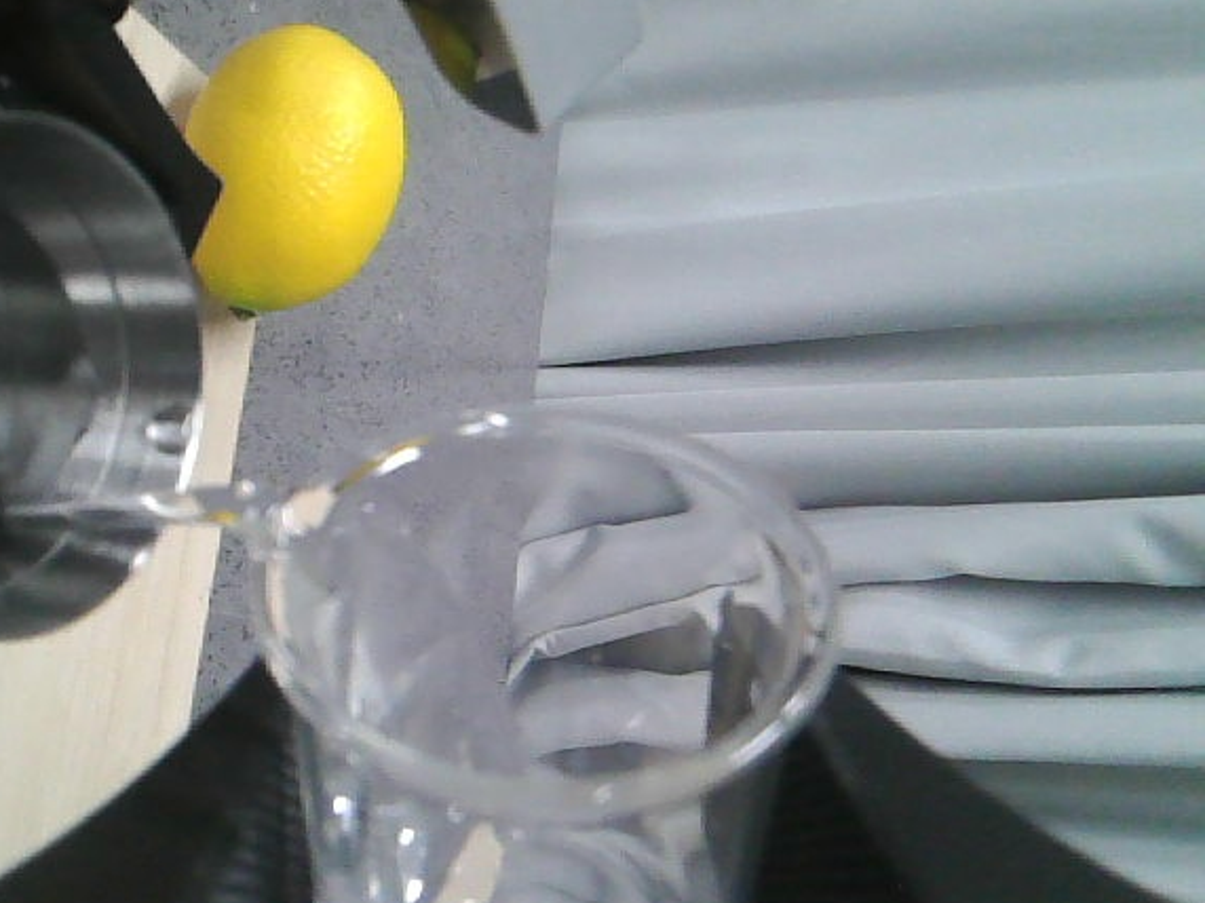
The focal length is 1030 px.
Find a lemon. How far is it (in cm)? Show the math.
Location: (298, 121)
Endpoints: (288, 26), (306, 299)
Apparent size = √((306 − 288)² + (299 − 26)²) = 274 px
Physical size ≈ 7.8 cm
Depth = focal length × physical size ÷ apparent size = 1030 × 7.8 ÷ 274 = 29.3 cm
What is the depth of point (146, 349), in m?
0.116
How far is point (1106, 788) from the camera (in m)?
0.514
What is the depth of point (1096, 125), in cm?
65.6
